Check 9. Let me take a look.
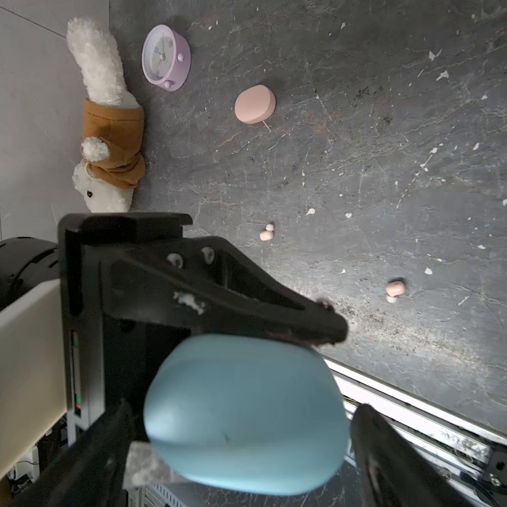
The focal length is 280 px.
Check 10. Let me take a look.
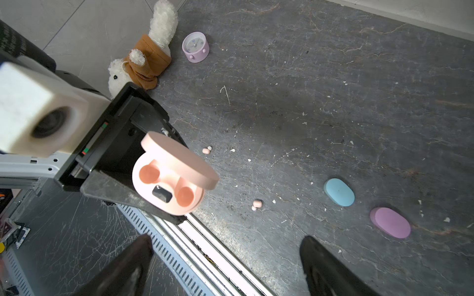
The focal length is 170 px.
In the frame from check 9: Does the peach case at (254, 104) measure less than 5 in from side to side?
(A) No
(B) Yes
B
